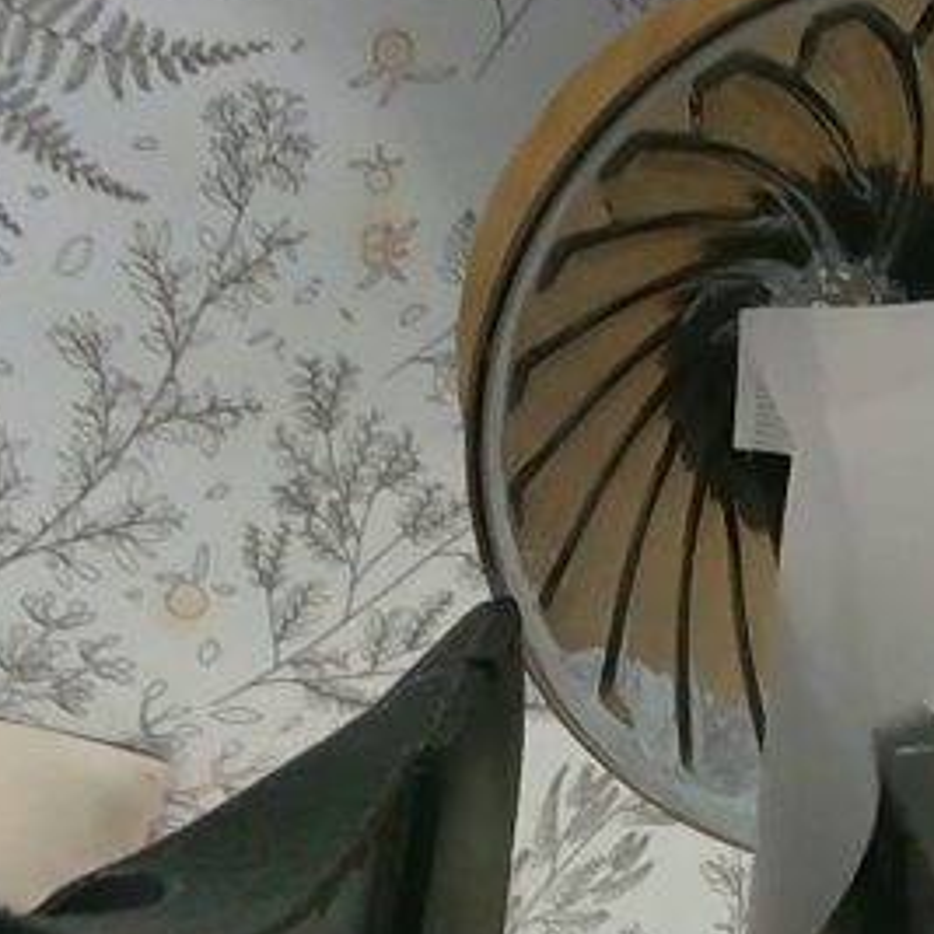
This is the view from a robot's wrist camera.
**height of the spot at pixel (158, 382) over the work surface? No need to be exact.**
about 0 cm

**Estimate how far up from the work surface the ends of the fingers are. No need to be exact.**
about 17 cm

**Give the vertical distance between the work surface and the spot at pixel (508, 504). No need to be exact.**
about 16 cm

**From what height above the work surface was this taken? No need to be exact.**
about 31 cm

